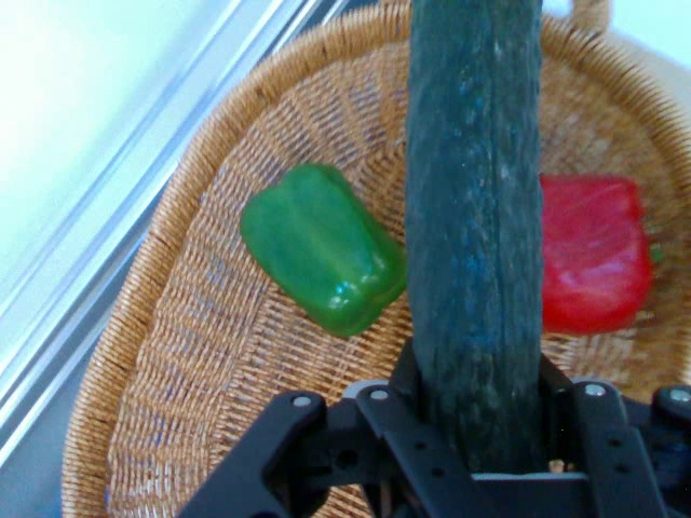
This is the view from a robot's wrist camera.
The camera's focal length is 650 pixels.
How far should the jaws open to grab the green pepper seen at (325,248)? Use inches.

2.3 inches

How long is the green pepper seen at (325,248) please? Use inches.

3.4 inches

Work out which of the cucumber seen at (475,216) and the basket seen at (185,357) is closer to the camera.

The cucumber

